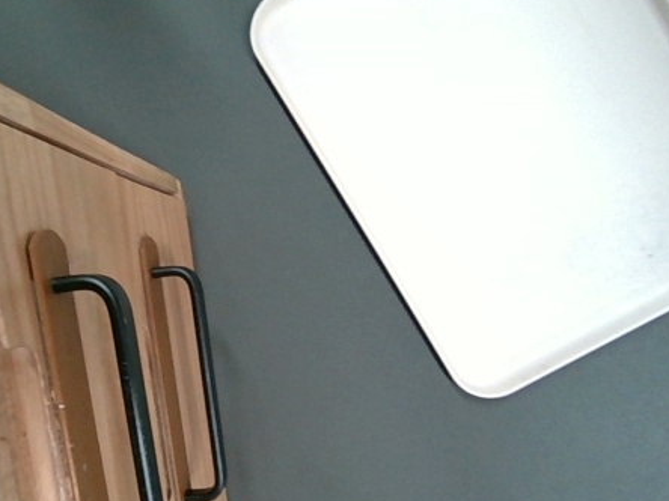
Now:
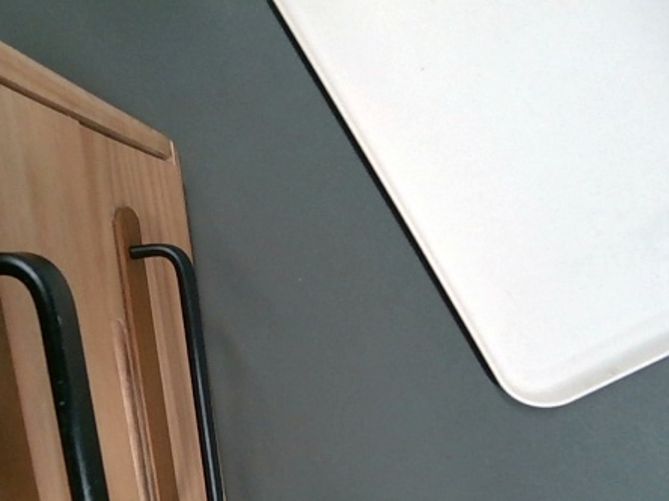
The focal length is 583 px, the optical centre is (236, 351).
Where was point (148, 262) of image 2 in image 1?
[164, 281]
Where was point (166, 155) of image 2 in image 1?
[174, 192]
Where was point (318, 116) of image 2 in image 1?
[300, 159]
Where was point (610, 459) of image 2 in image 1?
[546, 441]
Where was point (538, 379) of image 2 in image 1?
[485, 375]
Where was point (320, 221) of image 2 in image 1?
[302, 245]
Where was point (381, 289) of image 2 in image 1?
[354, 301]
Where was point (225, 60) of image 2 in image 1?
[222, 113]
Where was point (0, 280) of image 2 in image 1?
[76, 294]
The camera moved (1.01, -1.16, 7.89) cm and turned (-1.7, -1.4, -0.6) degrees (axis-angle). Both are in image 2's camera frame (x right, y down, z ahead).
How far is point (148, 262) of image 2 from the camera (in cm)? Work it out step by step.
Match in image 1: (164, 281)
Lens distortion: small
Without the rotation = (164, 281) rotated by (1.7, 1.4, 0.6) degrees = (179, 263)
Shift in x = 179 − 148 = 31 px
Pixels from centre = 179 − 236 = -57 px
Depth = (focal length × move right − pixels from centre × move ahead) ÷ shift = (583 × 1.01 − (-57) × 7.89) ÷ 31 = (588.83 − (-449.73)) ÷ 31 = 1038.56 ÷ 31 = 33.5 cm
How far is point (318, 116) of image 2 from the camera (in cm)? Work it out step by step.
Match in image 1: (300, 159)
Lens distortion: small
Without the rotation = (300, 159) rotated by (1.7, 1.4, 0.6) degrees = (317, 140)
Shift in y = 140 − 116 = 24 px
Pixels from centre = 140 − 351 = -211 px
Depth = (focal length × move down − pixels from centre × move ahead) ÷ shift = (583 × (-1.16) − (-211) × 7.89) ÷ 24 = (-676.28 − (-1664.79)) ÷ 24 = 988.51 ÷ 24 = 41.2 cm
